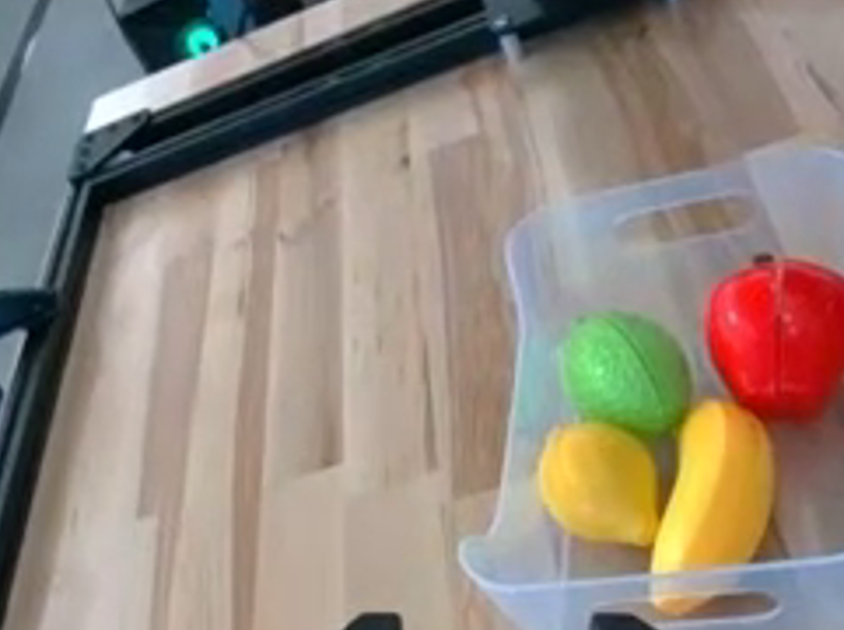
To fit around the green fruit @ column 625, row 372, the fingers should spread 5.4 centimeters.
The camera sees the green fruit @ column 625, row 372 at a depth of 43.3 centimeters.
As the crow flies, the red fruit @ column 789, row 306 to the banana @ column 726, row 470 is 6.2 centimeters.
